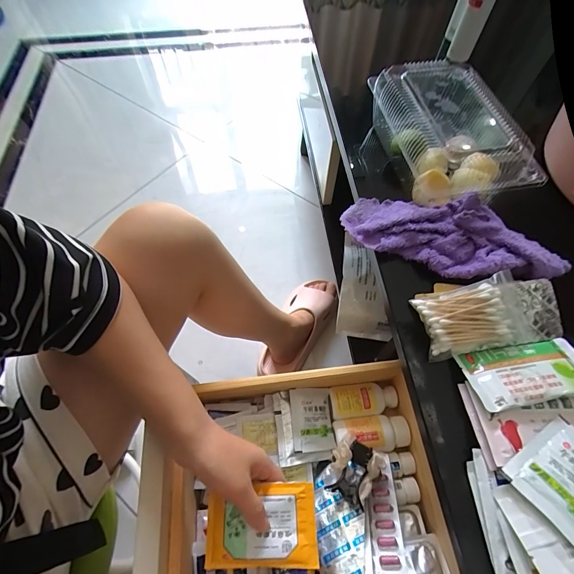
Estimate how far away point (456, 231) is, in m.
0.331
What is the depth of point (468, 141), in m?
0.362
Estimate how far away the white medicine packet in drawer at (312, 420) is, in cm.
42.9
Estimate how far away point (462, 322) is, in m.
0.298
